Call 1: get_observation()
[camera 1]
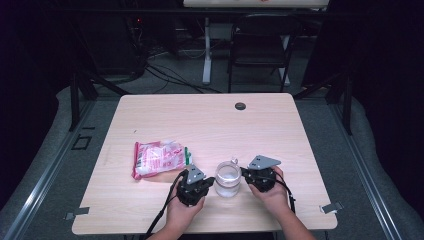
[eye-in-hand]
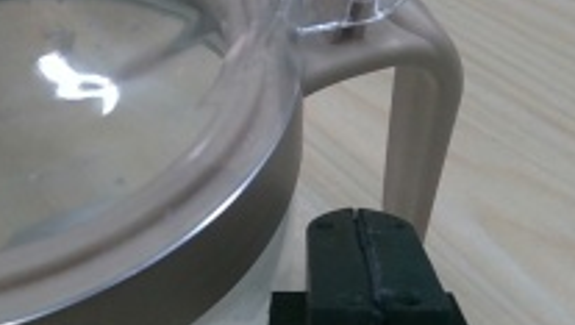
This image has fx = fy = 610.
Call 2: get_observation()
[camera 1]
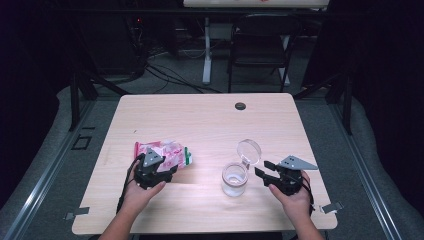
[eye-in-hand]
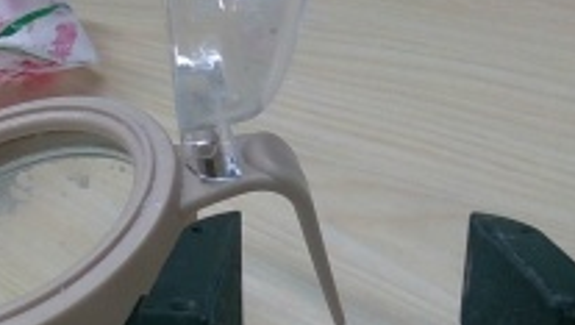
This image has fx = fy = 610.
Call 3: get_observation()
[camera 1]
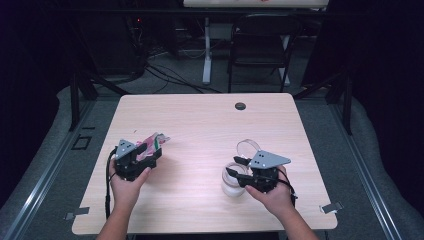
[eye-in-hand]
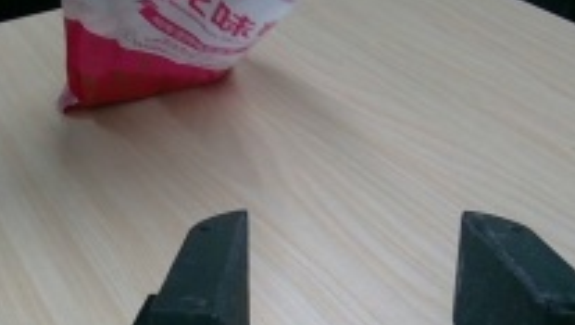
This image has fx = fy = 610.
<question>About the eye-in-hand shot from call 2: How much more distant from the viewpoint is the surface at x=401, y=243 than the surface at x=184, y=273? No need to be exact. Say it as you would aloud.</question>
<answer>One hundred forty-four millimetres.</answer>
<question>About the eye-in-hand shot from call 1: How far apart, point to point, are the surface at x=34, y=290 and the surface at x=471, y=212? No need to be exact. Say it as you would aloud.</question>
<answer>One hundred thirty-four millimetres.</answer>
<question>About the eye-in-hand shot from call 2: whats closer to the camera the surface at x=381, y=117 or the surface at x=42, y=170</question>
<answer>The surface at x=42, y=170.</answer>
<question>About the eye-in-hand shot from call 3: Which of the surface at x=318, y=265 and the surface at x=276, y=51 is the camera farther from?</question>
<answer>The surface at x=276, y=51.</answer>
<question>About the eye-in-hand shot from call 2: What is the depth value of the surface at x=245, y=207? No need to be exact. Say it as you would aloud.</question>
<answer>Two hundred fifty-five millimetres.</answer>
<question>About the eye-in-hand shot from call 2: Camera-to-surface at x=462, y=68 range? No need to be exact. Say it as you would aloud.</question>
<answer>Three hundred nine millimetres.</answer>
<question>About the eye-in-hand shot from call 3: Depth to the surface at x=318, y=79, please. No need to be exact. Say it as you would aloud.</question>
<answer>Four hundred fifty-four millimetres.</answer>
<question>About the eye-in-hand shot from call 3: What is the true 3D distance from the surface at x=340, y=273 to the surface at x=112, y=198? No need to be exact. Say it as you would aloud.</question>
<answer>One hundred thirty-six millimetres.</answer>
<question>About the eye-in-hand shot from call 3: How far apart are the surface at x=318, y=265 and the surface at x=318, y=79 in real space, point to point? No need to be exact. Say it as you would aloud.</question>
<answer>One hundred eighty-seven millimetres.</answer>
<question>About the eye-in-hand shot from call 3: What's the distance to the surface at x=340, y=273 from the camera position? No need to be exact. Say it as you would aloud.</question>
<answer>Three hundred one millimetres.</answer>
